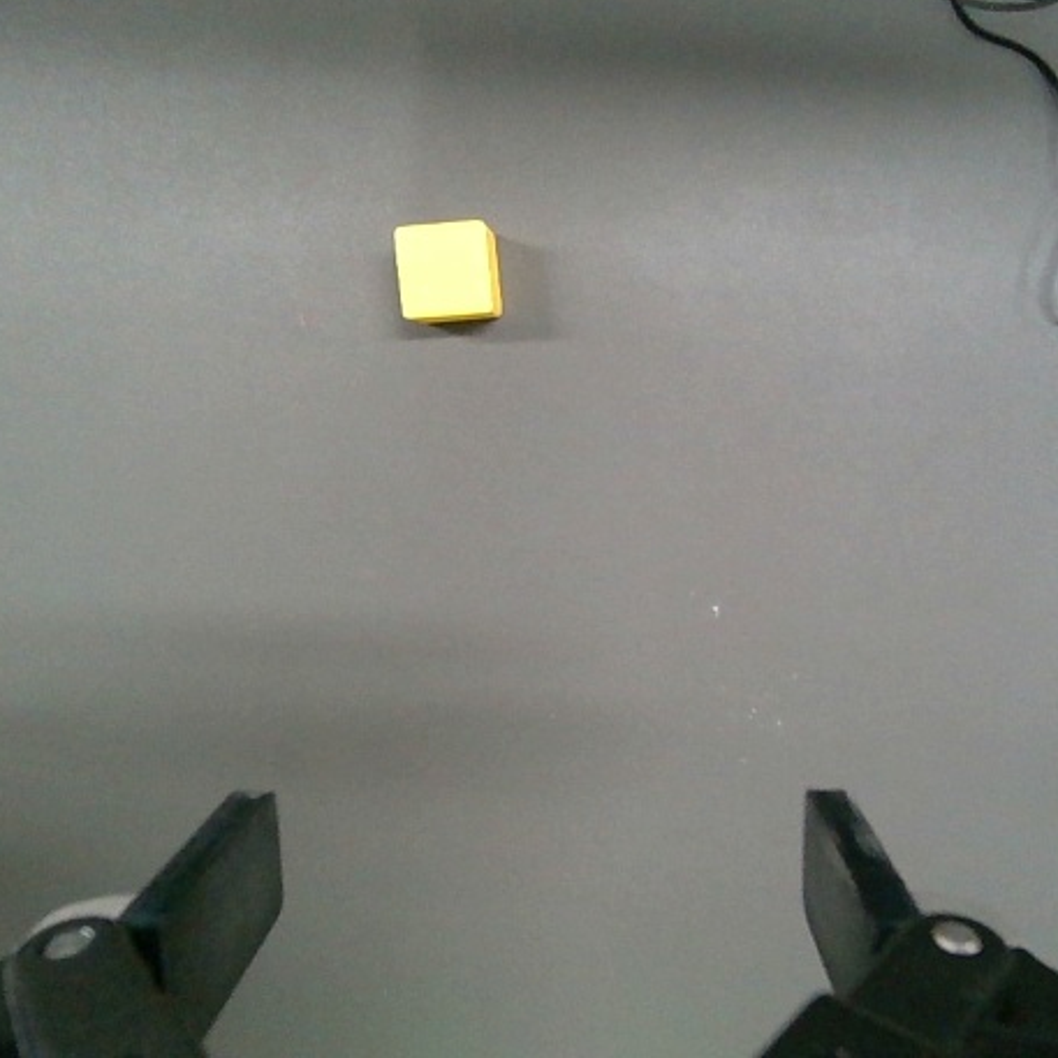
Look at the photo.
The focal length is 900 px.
is the yellow block located at 445,260 over 3.1 cm wide
Write 1 for yes and 0 for no.
1
Checking: how far is the yellow block located at 445,260 from my camera right now?
48.5 cm
